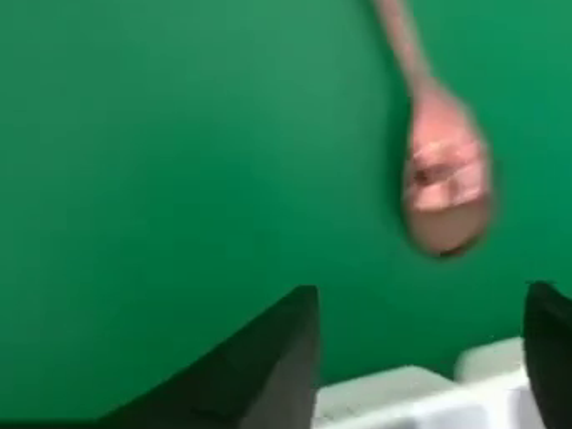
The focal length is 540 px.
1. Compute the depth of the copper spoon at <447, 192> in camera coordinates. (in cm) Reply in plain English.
I'd say 19.1 centimeters.
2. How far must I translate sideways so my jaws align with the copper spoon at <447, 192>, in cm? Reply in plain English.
Best guess: 1.9 centimeters to the right.
